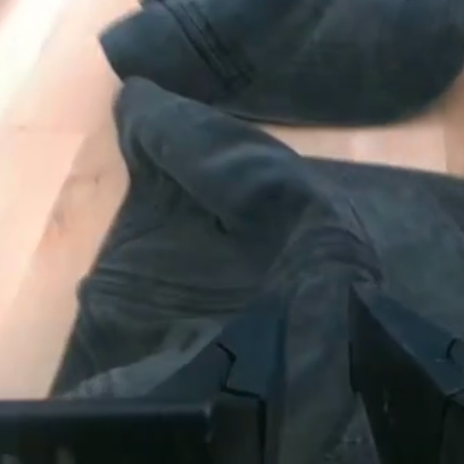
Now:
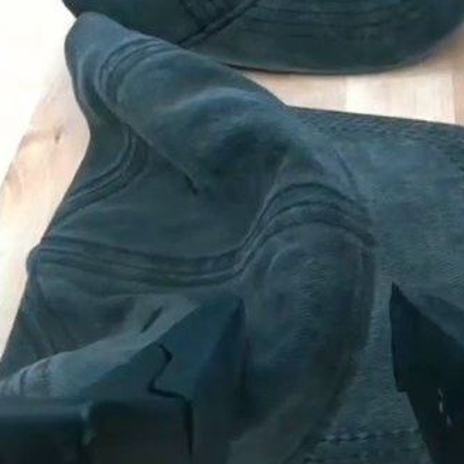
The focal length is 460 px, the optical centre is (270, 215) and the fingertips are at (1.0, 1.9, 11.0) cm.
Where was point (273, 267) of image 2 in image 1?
[300, 296]
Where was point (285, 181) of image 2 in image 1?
[307, 225]
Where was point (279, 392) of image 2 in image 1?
[302, 398]
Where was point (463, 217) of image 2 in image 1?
[454, 256]
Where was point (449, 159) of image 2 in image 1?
[442, 206]
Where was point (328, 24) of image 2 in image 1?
[337, 85]
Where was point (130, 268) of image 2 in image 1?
[169, 297]
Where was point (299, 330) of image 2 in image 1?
[323, 348]
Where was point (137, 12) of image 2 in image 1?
[172, 74]
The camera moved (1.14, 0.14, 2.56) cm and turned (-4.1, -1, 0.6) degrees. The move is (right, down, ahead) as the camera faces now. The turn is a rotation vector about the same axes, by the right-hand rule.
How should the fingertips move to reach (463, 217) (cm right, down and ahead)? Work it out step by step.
Same point in image 1: (454, 256)
Lens distortion: small
Corrected for the turn = (454, 256) rotated by (4.1, 1, -0.6) degrees = (463, 221)
Parallax in y = 221 − 217 = 4 px, too small to triangulate
Estimated depth ≈ 12.2 cm
Right of the camera = (x − centre x) × depth ÷ focal length = (463 − 270) × 12.2 ÷ 460 = 5.1 cm
Down from the camera = (y − centre y) × depth ÷ focal length = (217 − 215) × 12.2 ÷ 460 = 0.1 cm
Offset = (right, down, depth) − fingertips = (5.1, 0.1, 12.2) − (1.0, 1.9, 11.0) = (4.1, -1.8, 1.2) cm
Would the fingertips close on that exact spot? no
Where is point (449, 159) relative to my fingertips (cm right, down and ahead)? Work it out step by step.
Same point in image 1: (442, 206)
Lens distortion: small, but the parallax is too slight for a reliable depth
Estimated depth ≈ 13.5 cm
Right of the camera = (x − centre x) × depth ÷ focal length = (449 − 270) × 13.5 ÷ 460 = 5.3 cm
Down from the camera = (y − centre y) × depth ÷ focal length = (159 − 215) × 13.5 ÷ 460 = -1.6 cm
Offset = (right, down, depth) − fingertips = (5.3, -1.6, 13.5) − (1.0, 1.9, 11.0) = (4.3, -3.5, 2.5) cm
Would the fingertips close on that exact spot? no
